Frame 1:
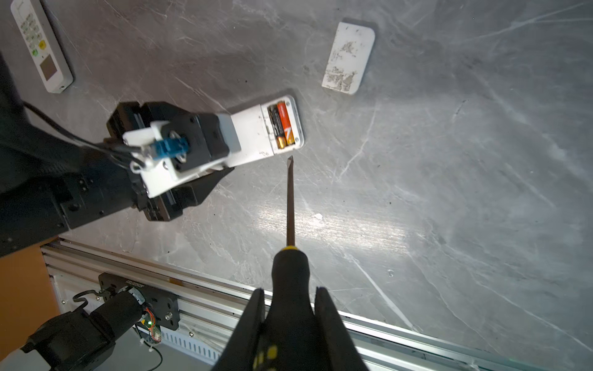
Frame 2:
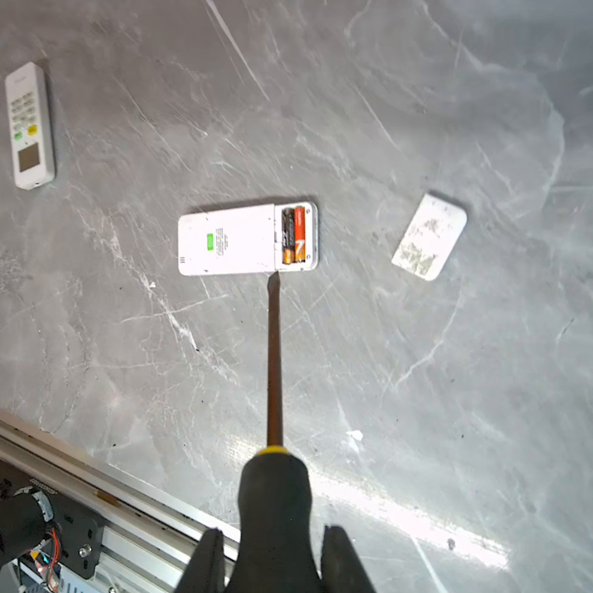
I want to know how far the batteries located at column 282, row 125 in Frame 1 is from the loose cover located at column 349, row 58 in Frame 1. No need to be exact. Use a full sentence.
The straight-line distance between the batteries located at column 282, row 125 in Frame 1 and the loose cover located at column 349, row 58 in Frame 1 is 90 millimetres.
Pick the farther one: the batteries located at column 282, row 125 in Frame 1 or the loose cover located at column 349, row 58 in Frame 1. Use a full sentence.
Between the loose cover located at column 349, row 58 in Frame 1 and the batteries located at column 282, row 125 in Frame 1, the one that lies farther from the camera is the batteries.
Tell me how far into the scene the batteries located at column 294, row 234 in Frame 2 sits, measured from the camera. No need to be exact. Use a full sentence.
From the lens, the batteries located at column 294, row 234 in Frame 2 is about 350 millimetres away.
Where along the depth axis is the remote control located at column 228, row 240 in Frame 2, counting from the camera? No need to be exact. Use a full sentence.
The remote control located at column 228, row 240 in Frame 2 is at a depth of 371 millimetres.
